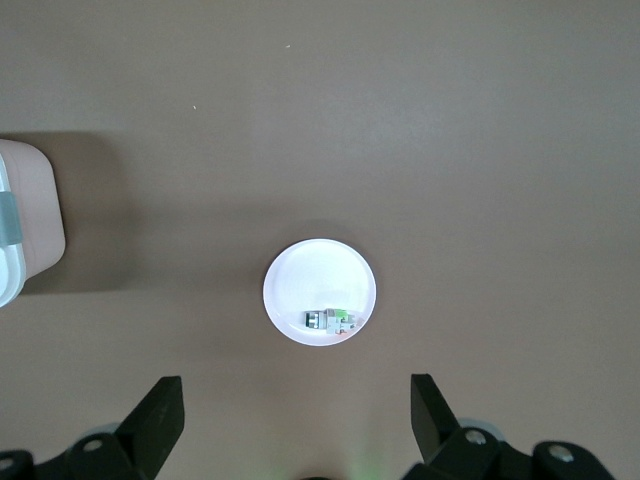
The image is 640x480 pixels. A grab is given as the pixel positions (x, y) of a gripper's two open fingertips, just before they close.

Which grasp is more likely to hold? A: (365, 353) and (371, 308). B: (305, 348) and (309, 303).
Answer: B

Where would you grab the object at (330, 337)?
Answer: [[258, 293], [280, 293]]

